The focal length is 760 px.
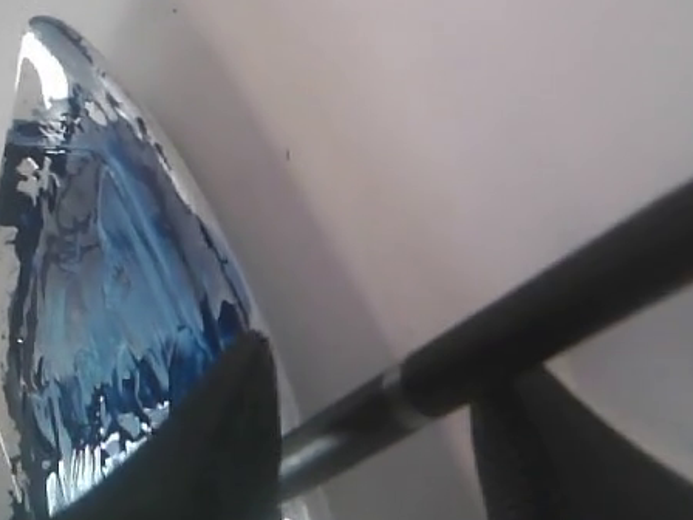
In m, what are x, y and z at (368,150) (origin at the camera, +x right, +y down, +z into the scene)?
(0.005, -0.024, 0.165)

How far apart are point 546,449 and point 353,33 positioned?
0.360 ft

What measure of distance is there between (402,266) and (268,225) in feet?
0.16

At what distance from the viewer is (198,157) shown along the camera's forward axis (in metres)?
0.22

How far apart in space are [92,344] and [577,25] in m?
0.21

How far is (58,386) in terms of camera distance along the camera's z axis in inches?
11.90

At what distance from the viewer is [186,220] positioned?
209 millimetres

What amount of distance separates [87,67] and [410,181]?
111 millimetres

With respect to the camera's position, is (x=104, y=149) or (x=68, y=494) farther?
(x=68, y=494)

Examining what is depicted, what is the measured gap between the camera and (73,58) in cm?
21.8

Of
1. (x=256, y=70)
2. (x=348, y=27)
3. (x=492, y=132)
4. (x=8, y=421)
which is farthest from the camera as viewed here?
(x=8, y=421)

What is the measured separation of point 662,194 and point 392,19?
2.69 inches

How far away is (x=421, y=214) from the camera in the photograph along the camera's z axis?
15.6cm

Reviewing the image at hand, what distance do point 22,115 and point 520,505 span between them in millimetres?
230

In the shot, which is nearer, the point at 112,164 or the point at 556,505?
the point at 556,505

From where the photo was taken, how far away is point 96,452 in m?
0.28

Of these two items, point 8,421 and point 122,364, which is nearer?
point 122,364

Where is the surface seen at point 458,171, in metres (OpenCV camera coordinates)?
(0.022, -0.017, 0.147)

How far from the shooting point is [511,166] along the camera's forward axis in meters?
0.14

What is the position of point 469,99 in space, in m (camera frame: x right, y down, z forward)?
(0.023, -0.031, 0.143)

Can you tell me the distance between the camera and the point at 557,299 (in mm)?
100

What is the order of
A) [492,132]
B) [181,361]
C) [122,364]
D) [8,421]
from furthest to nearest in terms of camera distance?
[8,421] > [122,364] > [181,361] > [492,132]

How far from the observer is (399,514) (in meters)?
0.17
